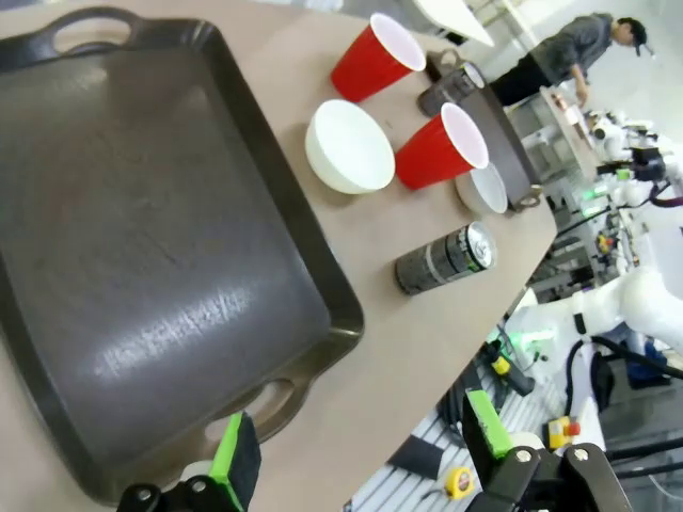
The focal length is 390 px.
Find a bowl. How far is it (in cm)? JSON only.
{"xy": [349, 152], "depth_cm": 39.9}
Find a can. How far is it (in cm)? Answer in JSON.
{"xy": [461, 255], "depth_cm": 38.0}
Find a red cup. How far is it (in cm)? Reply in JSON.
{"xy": [385, 52], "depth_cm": 42.5}
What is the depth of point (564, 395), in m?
1.04
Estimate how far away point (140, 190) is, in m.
0.28
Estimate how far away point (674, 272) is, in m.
2.23
